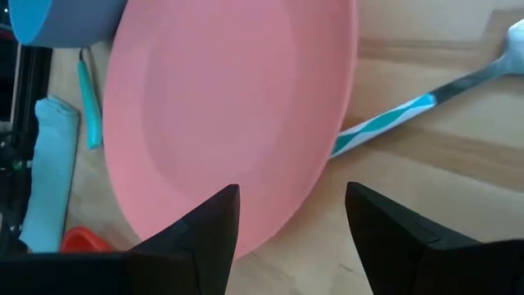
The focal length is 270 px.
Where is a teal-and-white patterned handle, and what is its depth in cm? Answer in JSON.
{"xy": [377, 125], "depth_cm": 12.8}
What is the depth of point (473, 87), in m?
0.114
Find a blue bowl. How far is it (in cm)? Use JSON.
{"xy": [51, 23], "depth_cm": 23.6}
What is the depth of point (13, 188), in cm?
40.8
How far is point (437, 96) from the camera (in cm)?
11.7
